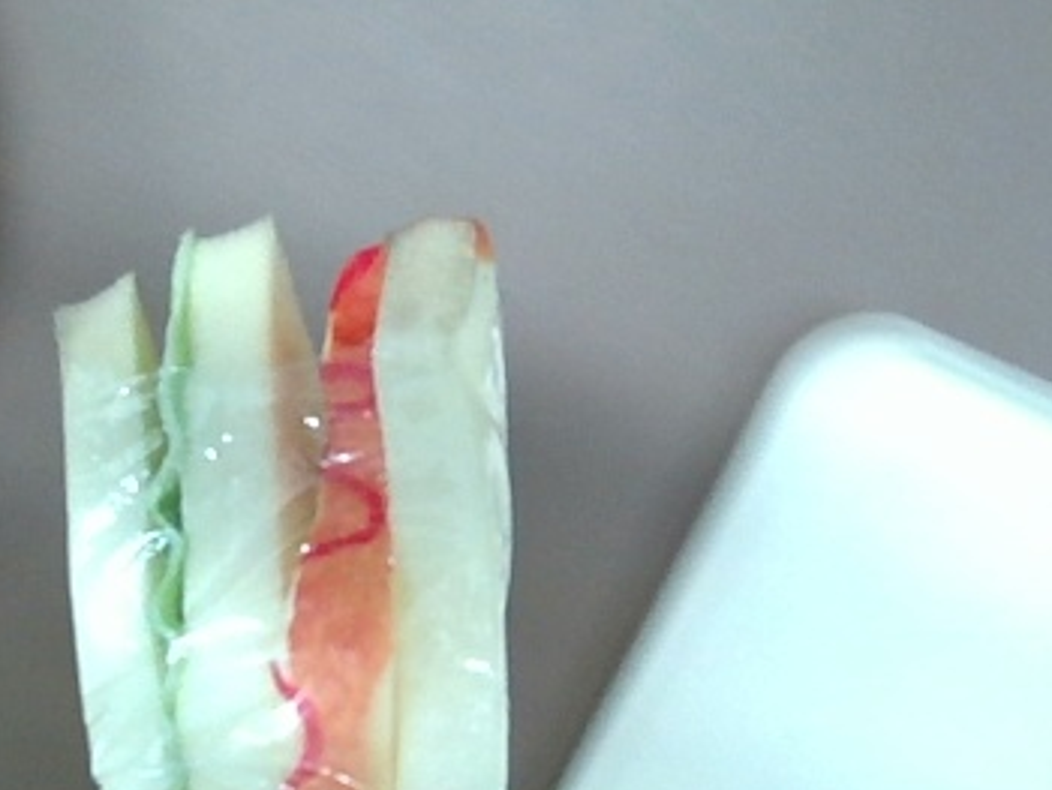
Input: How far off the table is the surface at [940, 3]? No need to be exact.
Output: It's 0cm up.
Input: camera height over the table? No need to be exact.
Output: The camera is at 38cm.
